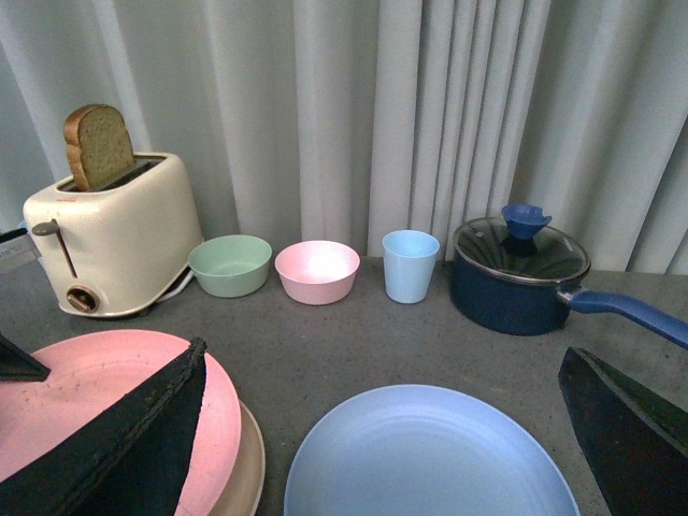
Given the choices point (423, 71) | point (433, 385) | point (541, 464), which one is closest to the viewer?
point (541, 464)

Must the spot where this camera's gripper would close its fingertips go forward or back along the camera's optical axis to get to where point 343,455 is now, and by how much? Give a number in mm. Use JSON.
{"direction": "forward", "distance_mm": 274}

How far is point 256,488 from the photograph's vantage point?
0.334 meters

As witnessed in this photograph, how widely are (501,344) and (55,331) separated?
21.59 inches

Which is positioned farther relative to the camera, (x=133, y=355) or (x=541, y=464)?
(x=133, y=355)

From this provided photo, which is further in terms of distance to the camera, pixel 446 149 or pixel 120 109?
pixel 120 109

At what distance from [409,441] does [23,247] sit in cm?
44.7

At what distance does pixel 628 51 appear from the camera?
513mm

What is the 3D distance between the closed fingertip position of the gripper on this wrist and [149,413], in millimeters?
49

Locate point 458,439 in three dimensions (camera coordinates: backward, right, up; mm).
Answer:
(-392, 105, -162)

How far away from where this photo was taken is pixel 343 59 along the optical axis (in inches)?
21.45

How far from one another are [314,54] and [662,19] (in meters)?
0.418

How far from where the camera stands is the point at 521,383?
460 millimetres

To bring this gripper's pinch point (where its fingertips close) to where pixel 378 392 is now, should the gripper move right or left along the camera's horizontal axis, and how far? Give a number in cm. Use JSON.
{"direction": "right", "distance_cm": 2.5}

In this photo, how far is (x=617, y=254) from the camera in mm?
644

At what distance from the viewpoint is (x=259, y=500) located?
34.7 cm

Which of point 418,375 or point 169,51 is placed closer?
point 418,375

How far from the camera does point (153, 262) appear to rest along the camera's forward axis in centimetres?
54.9

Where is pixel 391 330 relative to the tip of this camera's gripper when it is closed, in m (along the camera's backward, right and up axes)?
(-0.433, 0.051, -0.061)

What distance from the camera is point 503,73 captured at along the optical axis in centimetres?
51.4

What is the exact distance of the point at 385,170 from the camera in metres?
0.603

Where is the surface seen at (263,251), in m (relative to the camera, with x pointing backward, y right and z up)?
(-0.646, -0.121, 0.019)

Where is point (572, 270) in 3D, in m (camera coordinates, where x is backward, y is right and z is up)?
(-0.497, 0.266, -0.008)

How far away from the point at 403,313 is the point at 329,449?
233 mm

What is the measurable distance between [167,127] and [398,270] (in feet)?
1.319

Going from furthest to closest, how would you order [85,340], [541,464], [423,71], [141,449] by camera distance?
1. [423,71]
2. [85,340]
3. [541,464]
4. [141,449]

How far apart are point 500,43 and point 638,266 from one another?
1.356 feet
